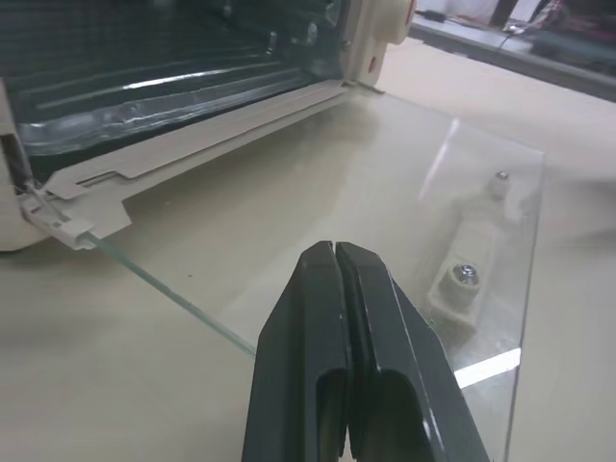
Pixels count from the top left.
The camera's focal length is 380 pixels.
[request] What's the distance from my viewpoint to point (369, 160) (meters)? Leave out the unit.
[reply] 0.282
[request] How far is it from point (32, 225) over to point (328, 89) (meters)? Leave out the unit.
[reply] 0.215
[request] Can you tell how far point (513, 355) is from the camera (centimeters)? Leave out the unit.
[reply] 15.9
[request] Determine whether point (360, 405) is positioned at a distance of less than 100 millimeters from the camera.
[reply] yes
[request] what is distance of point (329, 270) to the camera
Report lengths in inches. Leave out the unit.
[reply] 3.0
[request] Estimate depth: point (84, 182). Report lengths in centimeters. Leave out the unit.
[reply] 13.1
